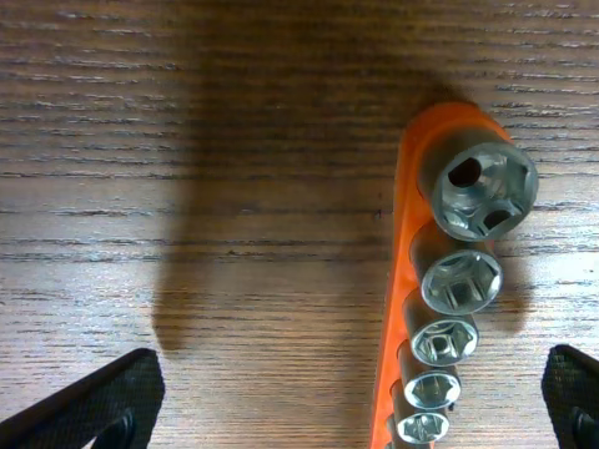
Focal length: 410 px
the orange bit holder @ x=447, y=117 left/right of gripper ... right
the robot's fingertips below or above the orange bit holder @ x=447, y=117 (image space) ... below
